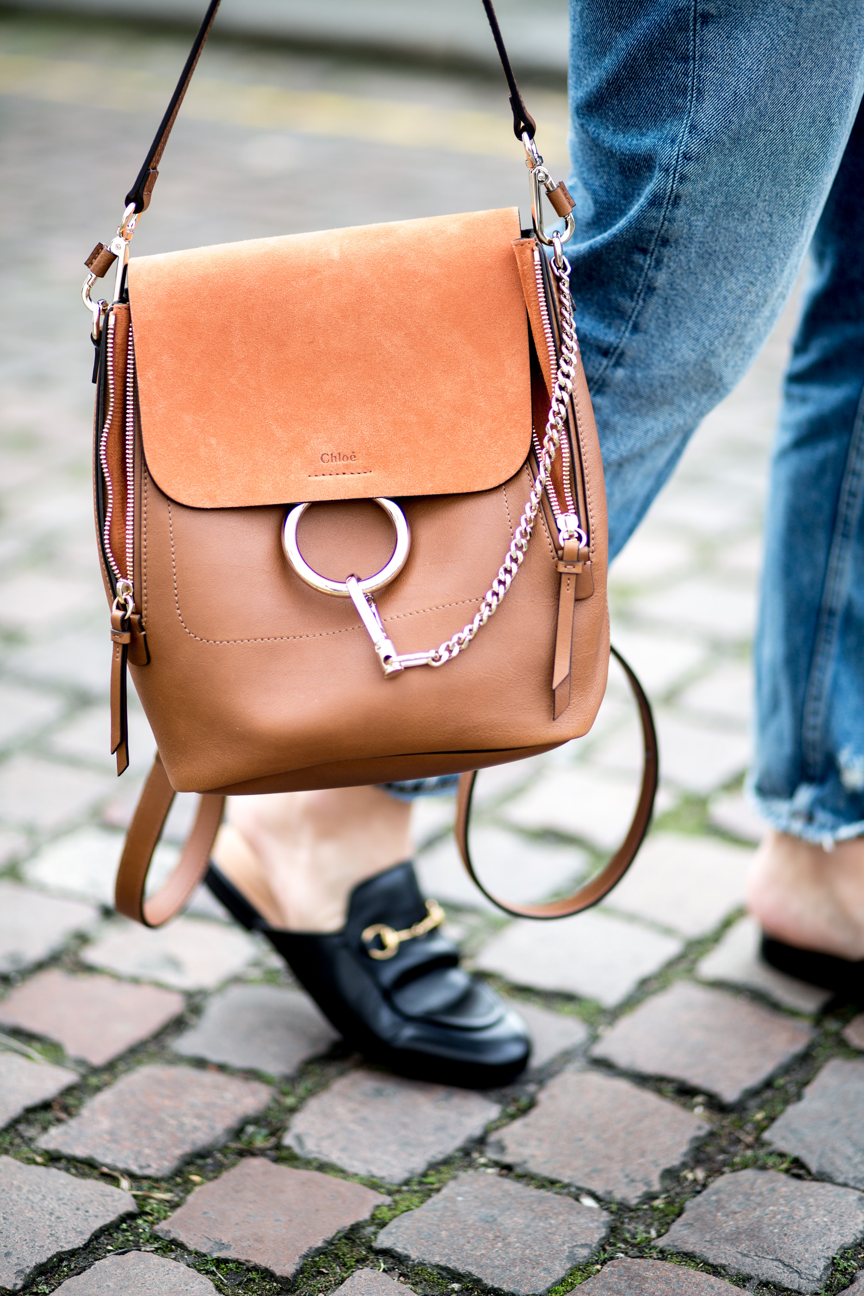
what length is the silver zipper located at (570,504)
17.3 cm
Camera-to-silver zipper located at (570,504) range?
116.7 cm
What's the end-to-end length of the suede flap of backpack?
22.3 cm
